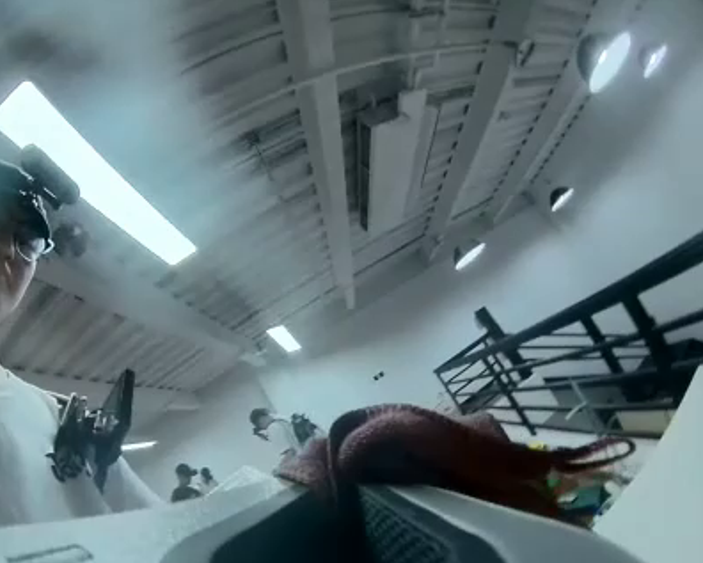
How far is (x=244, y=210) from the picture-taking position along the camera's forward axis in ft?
7.42

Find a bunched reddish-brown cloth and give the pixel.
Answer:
[428,441]

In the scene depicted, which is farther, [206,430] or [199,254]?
[206,430]

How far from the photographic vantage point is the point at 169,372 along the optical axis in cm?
332.8

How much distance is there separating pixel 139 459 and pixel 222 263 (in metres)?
4.67

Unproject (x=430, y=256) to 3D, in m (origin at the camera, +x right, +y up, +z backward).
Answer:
(1.486, 0.494, -5.062)

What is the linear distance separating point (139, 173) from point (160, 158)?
164 mm

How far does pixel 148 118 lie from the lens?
125.4cm

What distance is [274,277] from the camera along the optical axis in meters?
3.33

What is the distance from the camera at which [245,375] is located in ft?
14.51

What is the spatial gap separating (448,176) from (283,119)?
254.3cm

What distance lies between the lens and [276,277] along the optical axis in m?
3.35

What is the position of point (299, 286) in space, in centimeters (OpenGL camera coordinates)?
(-75.9, -6.6, -388.1)

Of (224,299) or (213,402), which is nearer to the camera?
(224,299)

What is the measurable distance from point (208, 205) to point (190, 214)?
15.4 centimetres

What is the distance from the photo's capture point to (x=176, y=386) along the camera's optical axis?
3749 millimetres

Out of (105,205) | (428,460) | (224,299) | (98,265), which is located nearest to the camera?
(428,460)

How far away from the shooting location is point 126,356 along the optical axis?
98.57 inches
